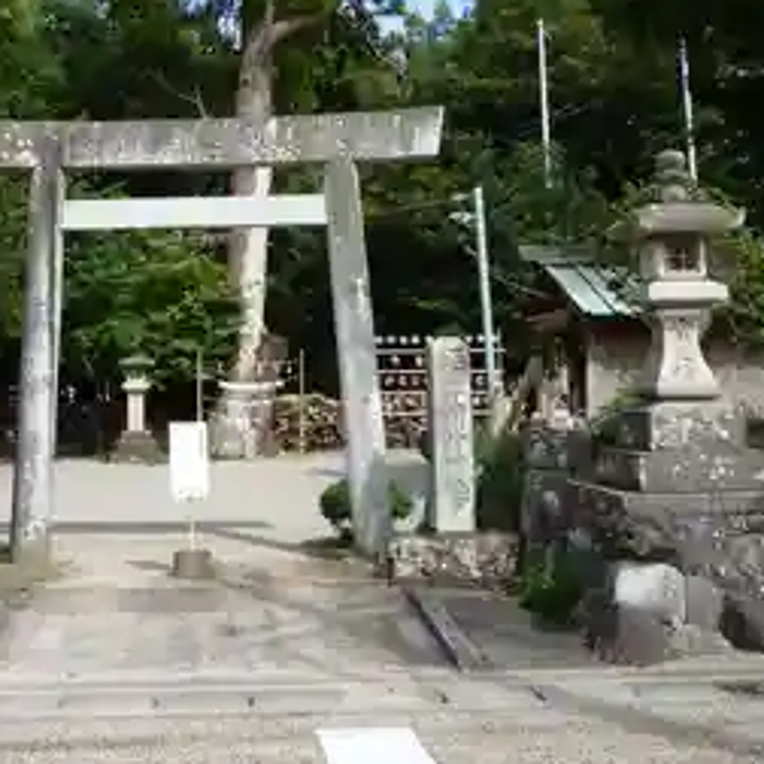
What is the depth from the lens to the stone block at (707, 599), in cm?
950.8
